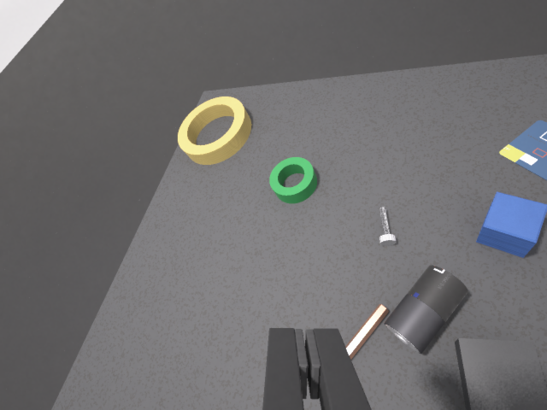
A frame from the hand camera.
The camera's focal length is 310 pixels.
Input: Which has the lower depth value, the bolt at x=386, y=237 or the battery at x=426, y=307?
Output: the battery
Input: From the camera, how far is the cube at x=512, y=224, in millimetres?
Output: around 241 millimetres
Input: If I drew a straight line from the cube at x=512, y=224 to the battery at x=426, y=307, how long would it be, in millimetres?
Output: around 93 millimetres
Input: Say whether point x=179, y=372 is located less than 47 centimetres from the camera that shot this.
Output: yes
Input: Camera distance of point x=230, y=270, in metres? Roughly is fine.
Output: around 0.35 metres
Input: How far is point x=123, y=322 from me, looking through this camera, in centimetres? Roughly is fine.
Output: around 36 centimetres
